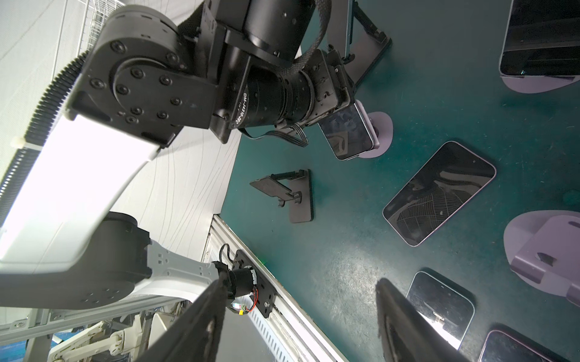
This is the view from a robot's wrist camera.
the spot at (432,48) or the spot at (520,344) nearer camera: The spot at (520,344).
more remote of the spot at (355,133) and the spot at (227,36): The spot at (355,133).
camera range gap the spot at (114,344) over the spot at (100,279): 0.827 m.
point-to-point distance the spot at (355,133)–the spot at (432,48): 0.186 m.
the spot at (114,344) to the spot at (227,36) dist: 1.580 m.
